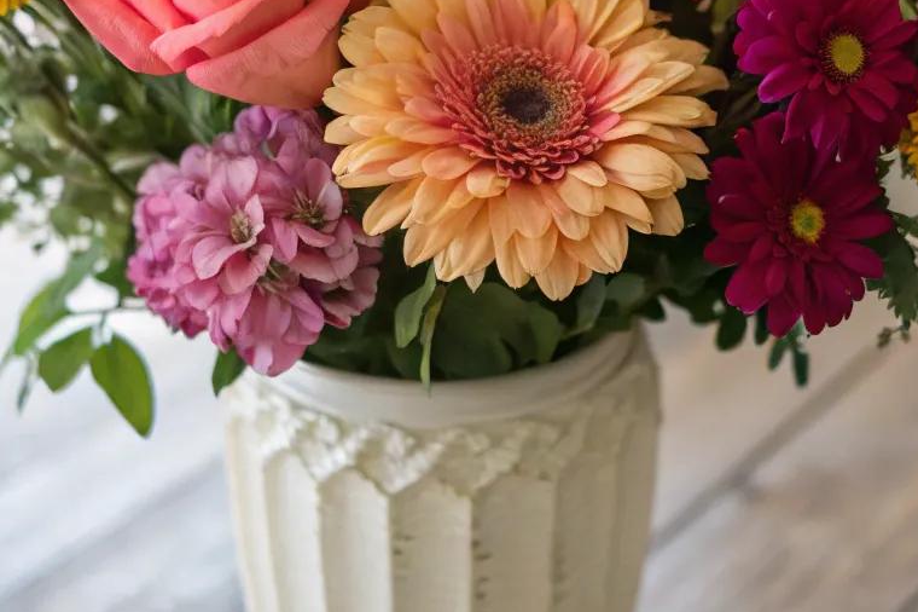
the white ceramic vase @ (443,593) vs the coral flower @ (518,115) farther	white ceramic vase
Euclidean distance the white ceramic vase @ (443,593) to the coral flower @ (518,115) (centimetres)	20.0
